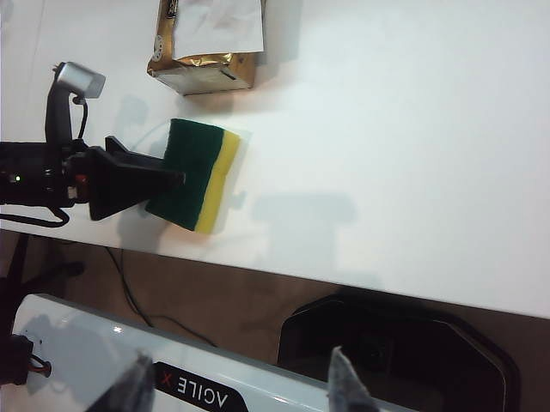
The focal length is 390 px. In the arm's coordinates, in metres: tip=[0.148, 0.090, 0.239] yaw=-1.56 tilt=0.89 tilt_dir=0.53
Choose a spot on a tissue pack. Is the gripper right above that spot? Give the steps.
Tissue pack: pixel (206, 44)
Where the gripper would land: (430, 311)
Error right in the picture ~ -0.168 m
Error up in the picture ~ 0.227 m
Picture right, in the arm's axes = (cos(yaw), sin(yaw)) = (cos(-1.56), sin(-1.56)) = (0.011, -1.000)
Picture up, in the arm's axes = (-sin(yaw), cos(yaw)) = (1.000, 0.011)
Move = error right * picture right + error up * picture up = -0.168 * (0.011, -1.000) + 0.227 * (1.000, 0.011) = (0.225, 0.170) m
Target = tip + move = (0.148, 0.090) + (0.225, 0.170) = (0.373, 0.260) m
Distance to move = sqrt(0.225**2 + 0.170**2) = 0.282 m
Lined up (within 0.02 m)? 0.282 >= 0.02, so no
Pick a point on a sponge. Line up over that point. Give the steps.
Sponge: pixel (198, 176)
Where the gripper would land: (430, 311)
Error right in the picture ~ -0.199 m
Error up in the picture ~ 0.115 m
Picture right, in the arm's axes = (cos(yaw), sin(yaw)) = (cos(-1.56), sin(-1.56)) = (0.011, -1.000)
Picture up, in the arm's axes = (-sin(yaw), cos(yaw)) = (1.000, 0.011)
Move = error right * picture right + error up * picture up = -0.199 * (0.011, -1.000) + 0.115 * (1.000, 0.011) = (0.113, 0.200) m
Target = tip + move = (0.148, 0.090) + (0.113, 0.200) = (0.261, 0.290) m
Distance to move = sqrt(0.113**2 + 0.200**2) = 0.230 m
Lined up already (within 0.02 m)? 0.230 >= 0.02, so no
